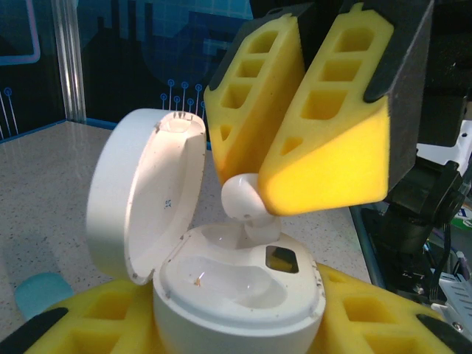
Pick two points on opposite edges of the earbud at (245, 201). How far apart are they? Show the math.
Real size ≈ 2.0 cm
Endpoints: (233, 177), (265, 242)
Size in the image = √((265 - 233)² + (242 - 177)²) = 72 px
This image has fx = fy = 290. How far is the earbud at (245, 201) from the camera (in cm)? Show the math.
Distance = focal length × real size / size in the image = 290 × 2.0 / 72 = 8.1 cm
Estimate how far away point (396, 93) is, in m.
0.068
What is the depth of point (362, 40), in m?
0.083
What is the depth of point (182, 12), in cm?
65.4
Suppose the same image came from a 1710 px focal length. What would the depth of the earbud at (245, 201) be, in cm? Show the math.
Distance = focal length × real size / size in the image = 1710 × 2.0 / 72 = 47.5 cm
